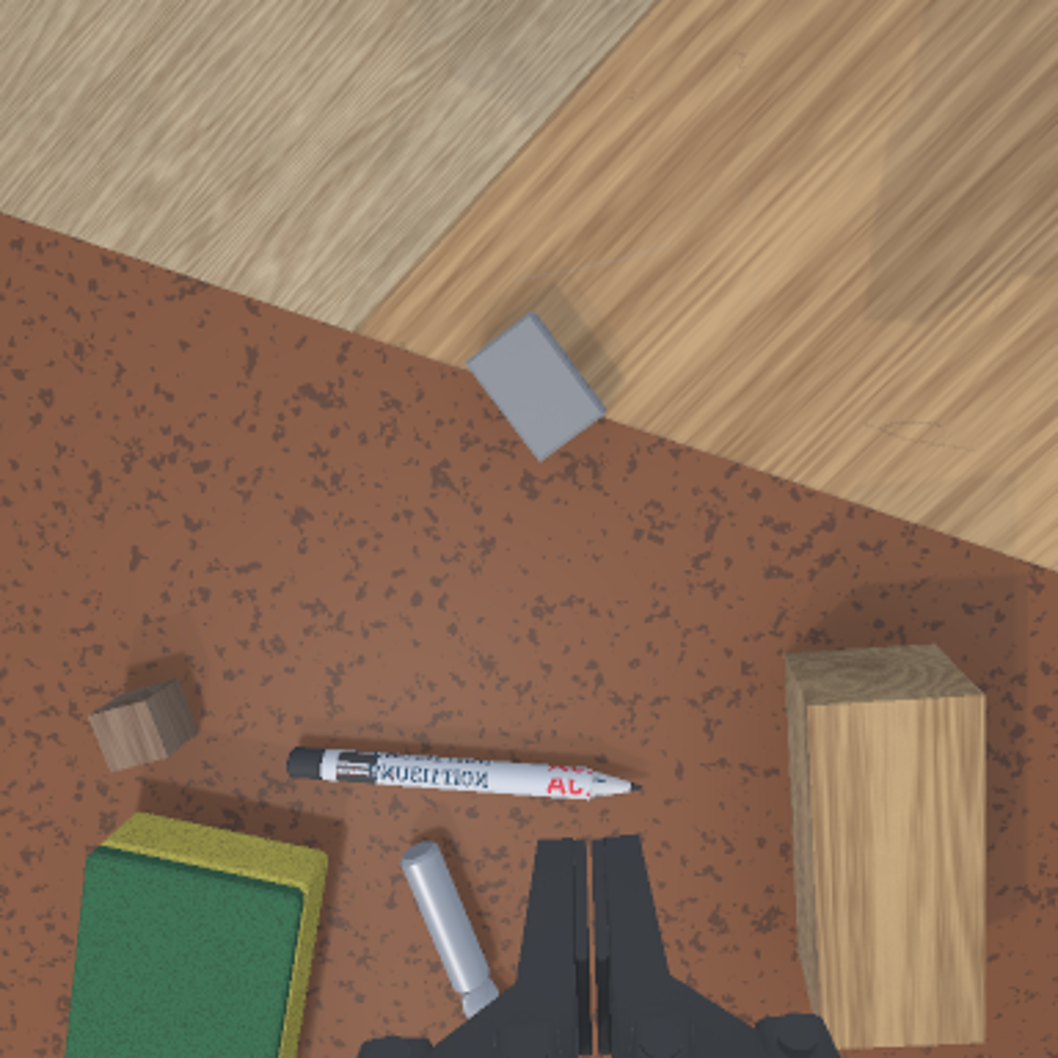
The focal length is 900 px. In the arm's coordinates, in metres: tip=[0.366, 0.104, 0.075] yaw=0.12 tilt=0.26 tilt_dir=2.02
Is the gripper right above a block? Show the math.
Block: at (535, 387)
Spot straight below the gripper: (621, 609)
Gap right in the image ≈ -0.022 m
Gap up in the image ≈ 0.068 m
Image right, in the arm's axes = (cos(yaw), sin(yaw)) = (cos(0.12), sin(0.12)) = (0.993, 0.120)
Image up, in the arm's axes = (-sin(yaw), cos(yaw)) = (-0.120, 0.993)
Move = gap right · image right + gap up · image up = -0.022 · (0.993, 0.120) + 0.068 · (-0.120, 0.993) = (-0.030, 0.065) m
New position = tip + move = (0.366, 0.104) + (-0.030, 0.065) = (0.336, 0.169) m
Length of the move = √((-0.030)² + 0.065²) = 0.072 m
Lined up (within 0.02 m)? 0.072 ≥ 0.02, so no
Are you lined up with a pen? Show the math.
Pen: at (453, 772)
Spot straight below the gripper: (621, 609)
Gap right in the image ≈ -0.053 m
Gap up in the image ≈ -0.049 m
Image right, in the arm's axes = (cos(yaw), sin(yaw)) = (cos(0.12), sin(0.12)) = (0.993, 0.120)
Image up, in the arm's axes = (-sin(yaw), cos(yaw)) = (-0.120, 0.993)
Move = gap right · image right + gap up · image up = -0.053 · (0.993, 0.120) + (-0.049) · (-0.120, 0.993) = (-0.047, -0.055) m
New position = tip + move = (0.366, 0.104) + (-0.047, -0.055) = (0.319, 0.049) m
Length of the move = √((-0.047)² + (-0.055)²) = 0.072 m
Lined up (within 0.02 m)? 0.072 ≥ 0.02, so no
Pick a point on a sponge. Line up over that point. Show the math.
Sponge: at (194, 943)
Spot straight below the gripper: (621, 609)
Gap right in the image ≈ -0.130 m
Gap up in the image ≈ -0.096 m
Image right, in the arm's axes = (cos(yaw), sin(yaw)) = (cos(0.12), sin(0.12)) = (0.993, 0.120)
Image up, in the arm's axes = (-sin(yaw), cos(yaw)) = (-0.120, 0.993)
Move = gap right · image right + gap up · image up = -0.130 · (0.993, 0.120) + (-0.096) · (-0.120, 0.993) = (-0.118, -0.111) m
New position = tip + move = (0.366, 0.104) + (-0.118, -0.111) = (0.248, -0.007) m
Length of the move = √((-0.118)² + (-0.111)²) = 0.162 m
Already lined up (within 0.02 m)? 0.162 ≥ 0.02, so no
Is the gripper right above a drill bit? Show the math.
Drill bit: at (450, 927)
Spot straight below the gripper: (621, 609)
Gap right in the image ≈ -0.056 m
Gap up in the image ≈ -0.101 m
Image right, in the arm's axes = (cos(yaw), sin(yaw)) = (cos(0.12), sin(0.12)) = (0.993, 0.120)
Image up, in the arm's axes = (-sin(yaw), cos(yaw)) = (-0.120, 0.993)
Move = gap right · image right + gap up · image up = -0.056 · (0.993, 0.120) + (-0.101) · (-0.120, 0.993) = (-0.043, -0.107) m
New position = tip + move = (0.366, 0.104) + (-0.043, -0.107) = (0.323, -0.003) m
Length of the move = √((-0.043)² + (-0.107)²) = 0.115 m
Lined up (within 0.02 m)? 0.115 ≥ 0.02, so no
